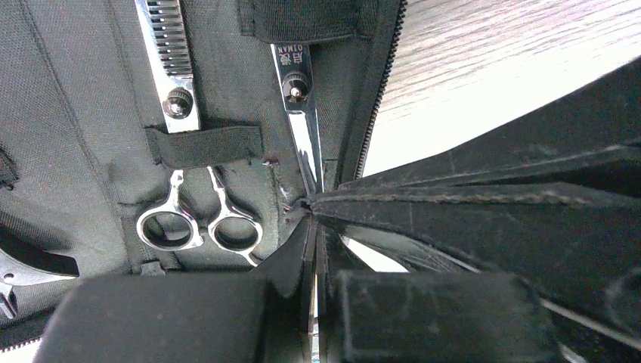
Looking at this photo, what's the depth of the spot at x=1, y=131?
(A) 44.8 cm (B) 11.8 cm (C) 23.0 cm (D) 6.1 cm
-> B
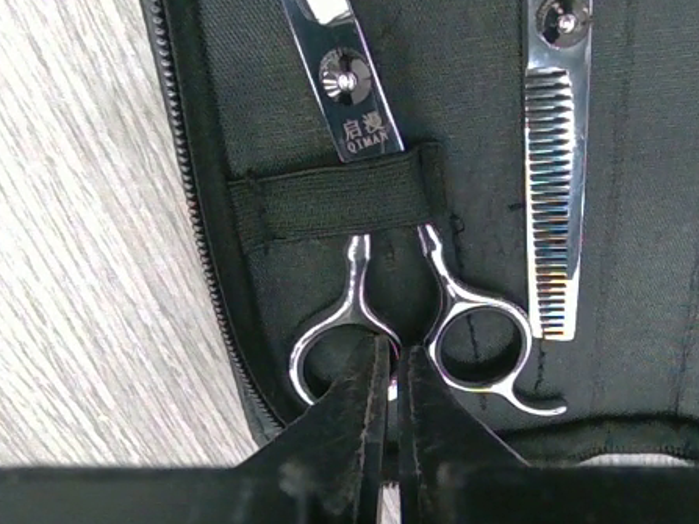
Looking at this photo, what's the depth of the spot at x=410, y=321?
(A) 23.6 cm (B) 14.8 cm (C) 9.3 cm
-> B
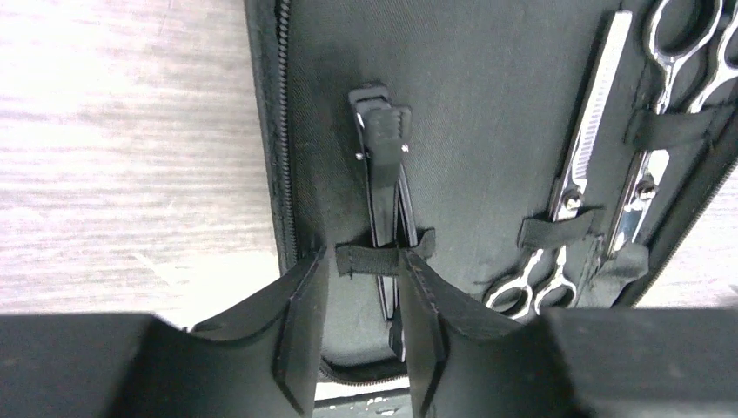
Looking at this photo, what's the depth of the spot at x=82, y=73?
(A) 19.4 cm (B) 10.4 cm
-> B
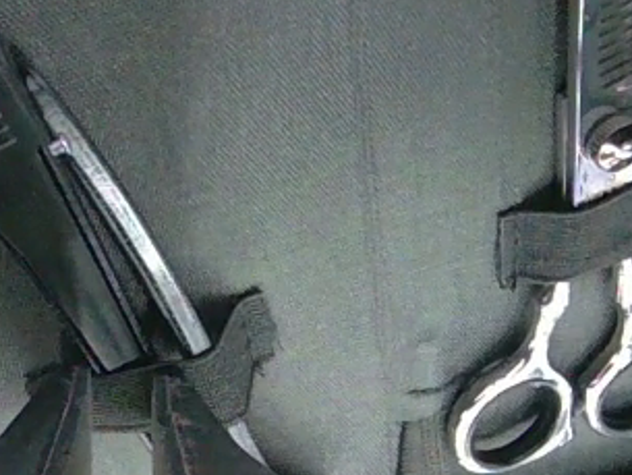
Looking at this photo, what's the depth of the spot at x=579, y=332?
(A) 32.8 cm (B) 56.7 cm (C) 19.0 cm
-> C
